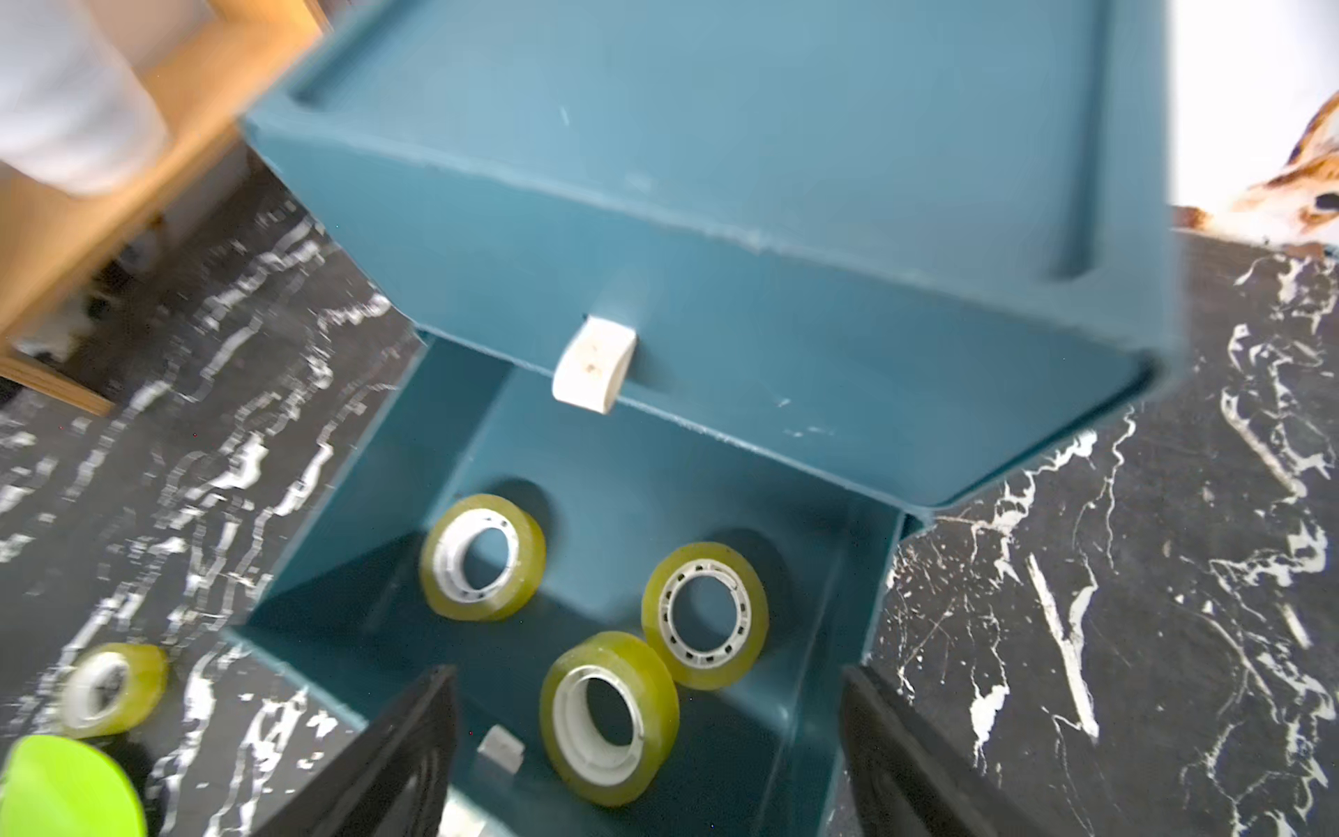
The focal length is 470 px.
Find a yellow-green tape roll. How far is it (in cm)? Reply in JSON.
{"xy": [607, 771], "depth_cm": 16.2}
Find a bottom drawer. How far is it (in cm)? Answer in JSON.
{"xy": [630, 486], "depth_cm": 21.6}
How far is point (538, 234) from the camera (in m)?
0.101
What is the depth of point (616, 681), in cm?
16.2
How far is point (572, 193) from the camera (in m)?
0.088
